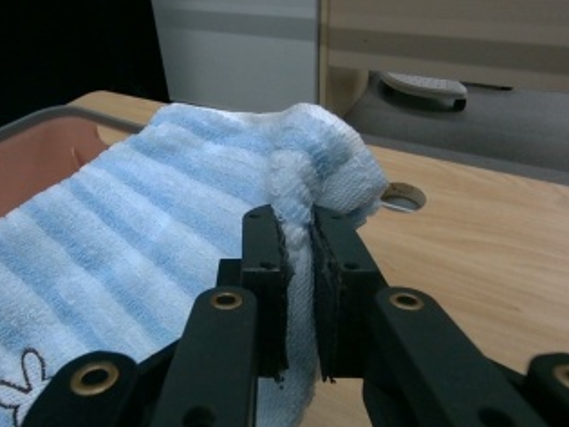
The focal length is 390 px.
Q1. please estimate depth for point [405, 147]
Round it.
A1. roughly 157 cm

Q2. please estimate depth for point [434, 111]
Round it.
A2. roughly 179 cm

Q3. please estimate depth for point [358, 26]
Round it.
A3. roughly 132 cm

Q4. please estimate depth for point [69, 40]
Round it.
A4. roughly 135 cm

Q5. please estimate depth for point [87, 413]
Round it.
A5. roughly 5 cm

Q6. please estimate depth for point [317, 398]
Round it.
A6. roughly 25 cm

